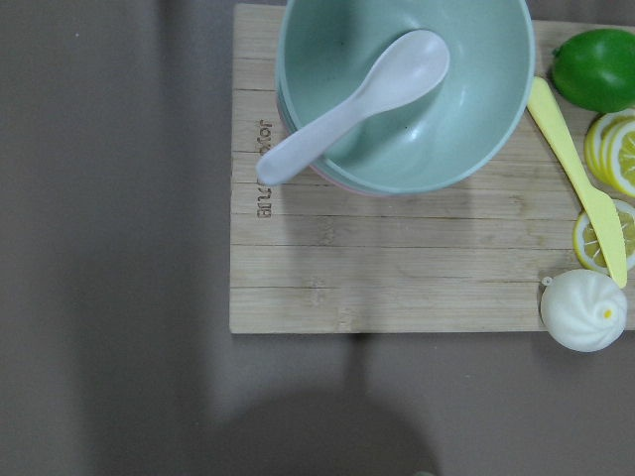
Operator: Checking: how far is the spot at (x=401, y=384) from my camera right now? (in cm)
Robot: 34.9 cm
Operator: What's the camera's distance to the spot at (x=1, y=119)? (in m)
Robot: 0.326 m
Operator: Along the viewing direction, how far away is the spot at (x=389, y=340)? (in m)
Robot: 0.348 m
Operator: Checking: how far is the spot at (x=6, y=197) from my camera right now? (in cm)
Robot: 32.6 cm
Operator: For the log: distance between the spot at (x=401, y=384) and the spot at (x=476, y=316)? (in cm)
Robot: 7.6 cm
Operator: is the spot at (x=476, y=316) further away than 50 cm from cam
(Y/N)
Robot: N
